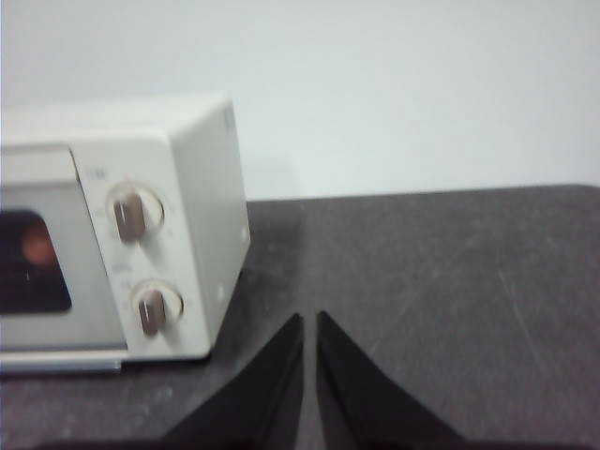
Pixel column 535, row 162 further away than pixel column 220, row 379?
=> yes
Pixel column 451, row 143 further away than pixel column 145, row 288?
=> yes
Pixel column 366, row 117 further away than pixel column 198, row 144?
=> yes
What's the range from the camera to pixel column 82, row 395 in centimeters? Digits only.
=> 33.5
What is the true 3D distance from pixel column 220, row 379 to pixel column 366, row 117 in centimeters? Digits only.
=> 47.1
